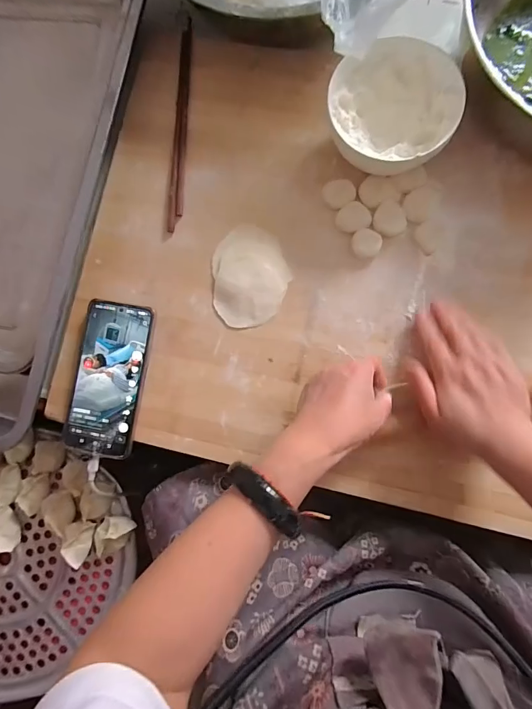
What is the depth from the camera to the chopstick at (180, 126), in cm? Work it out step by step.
Edges: (187, 22), (173, 233)
True span parallel to the image plane ≈ 24.8 cm
Apparent span = √((187 − 173)² + (233 − 22)²) = 211 px
Focal length ≈ 390 px
Depth = focal length × true span / apparent span = 390 × 24.8 / 211 = 45.8 cm
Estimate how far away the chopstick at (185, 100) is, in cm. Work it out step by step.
Edges: (188, 16), (176, 216)
True span parallel to the image plane ≈ 23.5 cm
Apparent span = √((188 − 176)² + (216 − 16)²) = 200 px
Depth = focal length × true span / apparent span = 390 × 23.5 / 200 = 45.8 cm
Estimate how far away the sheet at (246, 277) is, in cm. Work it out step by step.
Edges: (251, 226), (251, 328)
True span parallel to the image plane ≈ 11.1 cm
Apparent span = 328 − 226 = 102 px
Depth = focal length × true span / apparent span = 390 × 11.1 / 102 = 42.4 cm
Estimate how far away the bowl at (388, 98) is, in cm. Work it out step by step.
Edges: (326, 102), (466, 102)
True span parallel to the image plane ≈ 14.4 cm
Apparent span = 466 − 326 = 140 px
Depth = focal length × true span / apparent span = 390 × 14.4 / 140 = 40.1 cm
